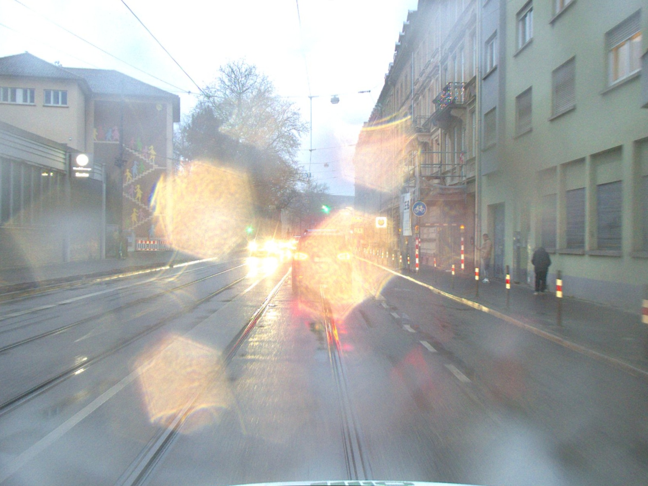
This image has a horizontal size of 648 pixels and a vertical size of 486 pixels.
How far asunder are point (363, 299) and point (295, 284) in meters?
2.08

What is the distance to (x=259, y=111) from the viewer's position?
58.8 meters

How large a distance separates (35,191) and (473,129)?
20459 millimetres

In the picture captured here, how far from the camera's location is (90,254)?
38.2 metres

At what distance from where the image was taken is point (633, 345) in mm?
8484

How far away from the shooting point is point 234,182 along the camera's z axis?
6083 centimetres

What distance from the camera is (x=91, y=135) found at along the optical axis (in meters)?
60.1

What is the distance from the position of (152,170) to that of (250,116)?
10.5m

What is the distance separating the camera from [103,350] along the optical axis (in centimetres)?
903

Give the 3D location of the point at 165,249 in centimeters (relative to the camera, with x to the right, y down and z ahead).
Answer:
(-1462, 60, 6050)

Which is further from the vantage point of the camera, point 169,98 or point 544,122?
point 169,98

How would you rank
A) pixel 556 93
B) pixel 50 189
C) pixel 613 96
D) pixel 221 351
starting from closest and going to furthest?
pixel 221 351 → pixel 613 96 → pixel 556 93 → pixel 50 189

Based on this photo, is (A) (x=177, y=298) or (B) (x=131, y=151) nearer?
(A) (x=177, y=298)

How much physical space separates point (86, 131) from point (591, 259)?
173 ft

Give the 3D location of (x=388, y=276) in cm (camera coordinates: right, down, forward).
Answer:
(273, 133, 2773)

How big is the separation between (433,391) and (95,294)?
44.0 feet

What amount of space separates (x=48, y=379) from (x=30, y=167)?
2590cm

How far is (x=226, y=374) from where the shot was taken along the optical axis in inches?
293

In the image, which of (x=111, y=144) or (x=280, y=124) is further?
(x=111, y=144)

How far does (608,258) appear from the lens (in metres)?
15.6

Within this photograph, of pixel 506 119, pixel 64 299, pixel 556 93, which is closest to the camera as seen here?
pixel 64 299

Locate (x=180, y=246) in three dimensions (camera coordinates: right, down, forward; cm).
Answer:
(-1607, 33, 7319)

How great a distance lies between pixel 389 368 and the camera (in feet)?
26.1
